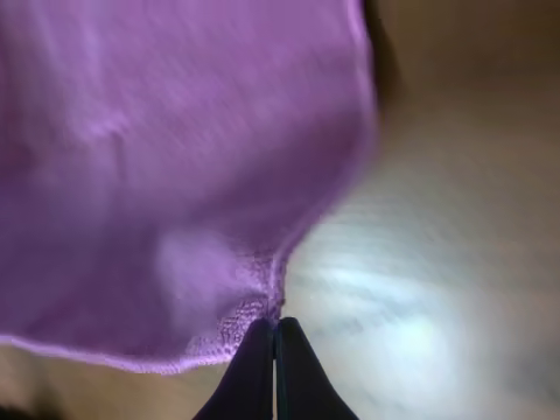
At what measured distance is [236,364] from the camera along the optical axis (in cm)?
7.0

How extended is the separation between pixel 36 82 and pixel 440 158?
0.268 meters

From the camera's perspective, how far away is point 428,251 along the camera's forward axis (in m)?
0.168

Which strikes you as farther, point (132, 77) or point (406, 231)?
point (132, 77)

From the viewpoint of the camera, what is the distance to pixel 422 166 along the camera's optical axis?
0.159m

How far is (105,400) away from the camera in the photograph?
350mm

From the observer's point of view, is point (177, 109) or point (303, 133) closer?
point (303, 133)

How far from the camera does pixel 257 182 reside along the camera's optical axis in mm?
195

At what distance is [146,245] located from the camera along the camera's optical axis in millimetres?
230

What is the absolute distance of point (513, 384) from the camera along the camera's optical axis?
166 millimetres

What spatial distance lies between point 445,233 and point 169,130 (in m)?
0.154

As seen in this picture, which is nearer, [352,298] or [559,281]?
[559,281]

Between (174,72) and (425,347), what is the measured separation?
18.8cm

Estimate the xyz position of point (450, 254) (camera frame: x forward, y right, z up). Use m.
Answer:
(0.164, 0.073, -0.019)

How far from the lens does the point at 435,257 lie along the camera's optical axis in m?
0.167

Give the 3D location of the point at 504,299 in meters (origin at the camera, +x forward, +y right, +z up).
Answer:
(0.158, 0.093, -0.037)

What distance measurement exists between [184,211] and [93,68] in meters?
0.107
